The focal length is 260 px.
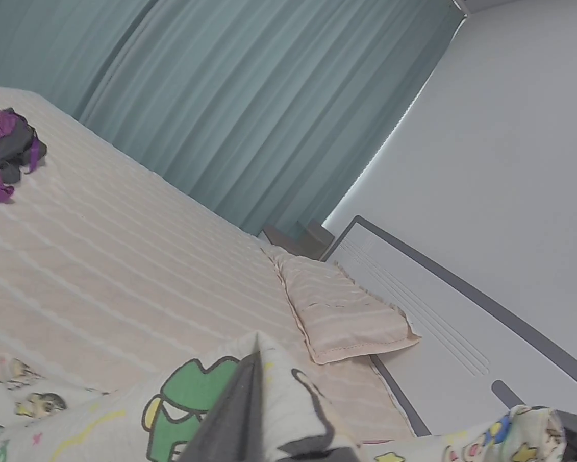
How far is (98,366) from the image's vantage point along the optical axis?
0.279 meters

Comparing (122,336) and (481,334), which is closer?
(122,336)

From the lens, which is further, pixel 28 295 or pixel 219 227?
pixel 219 227

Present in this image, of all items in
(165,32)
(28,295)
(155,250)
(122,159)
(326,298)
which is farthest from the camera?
(165,32)

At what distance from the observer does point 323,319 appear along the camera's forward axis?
833 millimetres

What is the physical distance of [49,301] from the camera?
299mm

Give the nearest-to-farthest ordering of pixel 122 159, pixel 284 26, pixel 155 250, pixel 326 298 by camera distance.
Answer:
pixel 155 250, pixel 326 298, pixel 122 159, pixel 284 26

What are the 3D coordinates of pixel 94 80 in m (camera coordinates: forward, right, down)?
(1.178, -1.139, -0.893)

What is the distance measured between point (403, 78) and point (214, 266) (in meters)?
1.860

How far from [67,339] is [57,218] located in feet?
1.063

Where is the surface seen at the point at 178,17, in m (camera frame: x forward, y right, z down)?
(1.194, -0.626, -1.257)

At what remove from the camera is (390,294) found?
109.1 centimetres

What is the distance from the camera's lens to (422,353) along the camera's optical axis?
82.7cm

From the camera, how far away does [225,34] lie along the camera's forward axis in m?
1.310

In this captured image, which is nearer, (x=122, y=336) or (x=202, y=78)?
(x=122, y=336)

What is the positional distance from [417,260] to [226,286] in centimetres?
80.0

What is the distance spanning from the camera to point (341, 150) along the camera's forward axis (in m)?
1.796

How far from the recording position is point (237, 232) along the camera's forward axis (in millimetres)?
1371

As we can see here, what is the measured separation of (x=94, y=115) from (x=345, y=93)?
1616mm

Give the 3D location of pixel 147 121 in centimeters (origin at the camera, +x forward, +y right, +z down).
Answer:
(137.0, -83.3, -65.2)

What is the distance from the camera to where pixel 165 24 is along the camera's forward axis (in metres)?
1.188

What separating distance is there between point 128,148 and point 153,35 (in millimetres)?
705

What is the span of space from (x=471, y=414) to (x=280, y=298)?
71.3 cm
